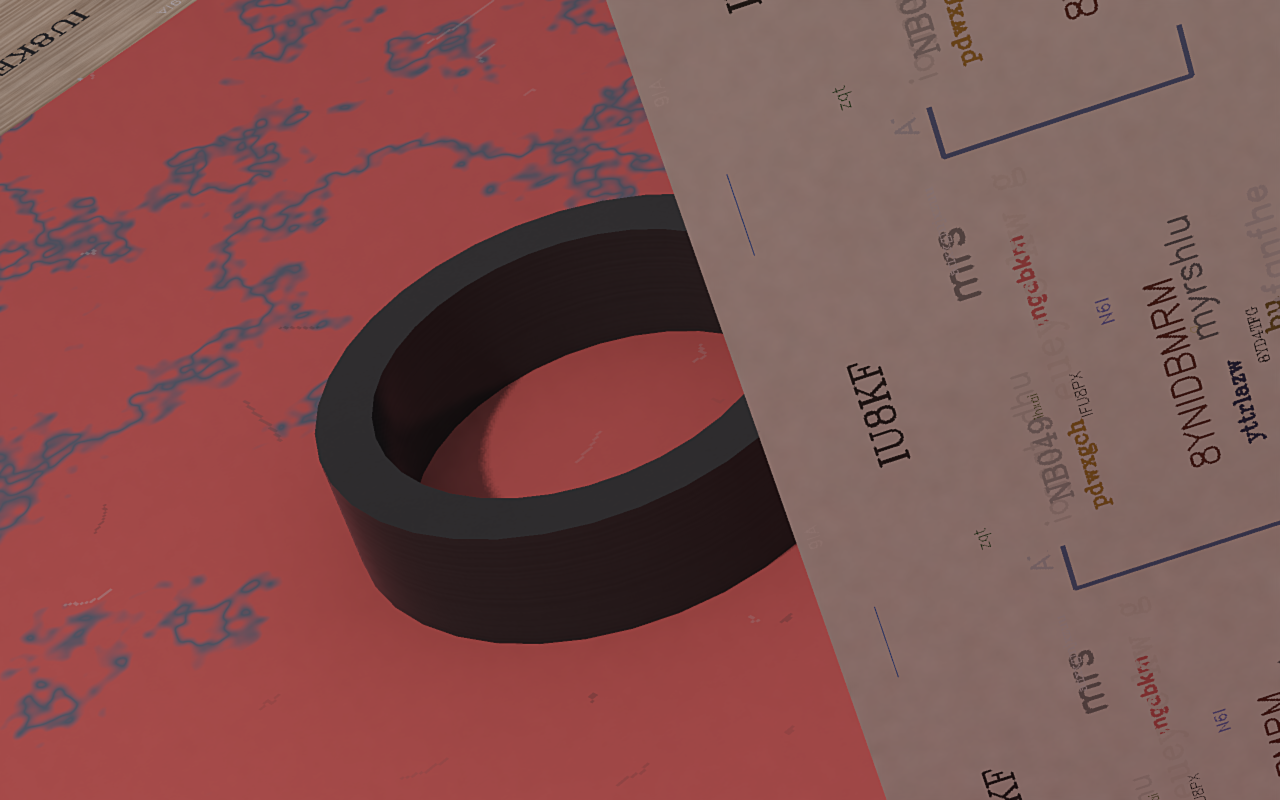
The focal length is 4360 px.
Estimate, in the real 3D scene, the distance from the spot at column 344, row 782 to the spot at column 861, row 266. Reply in plain English. I get 35.7 centimeters.
Who's closer to the camera, the spot at column 939, row 209 or the spot at column 249, row 682? Reply in plain English. The spot at column 939, row 209 is closest.
Which would the camera see as farther away: the spot at column 861, row 266 or the spot at column 588, row 206? Reply in plain English. That's the spot at column 588, row 206.
